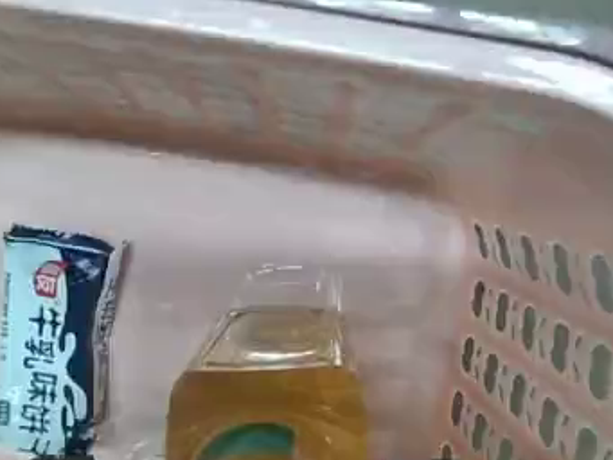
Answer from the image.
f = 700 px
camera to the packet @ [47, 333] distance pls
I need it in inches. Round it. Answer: 11 inches.
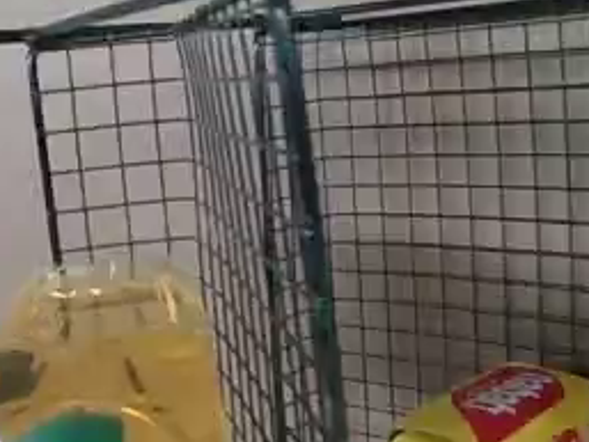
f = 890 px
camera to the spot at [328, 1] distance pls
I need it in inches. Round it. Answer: 16 inches.
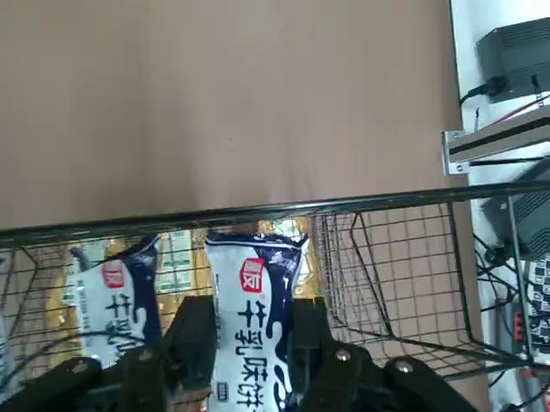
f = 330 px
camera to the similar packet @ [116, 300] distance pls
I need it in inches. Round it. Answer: 7 inches.
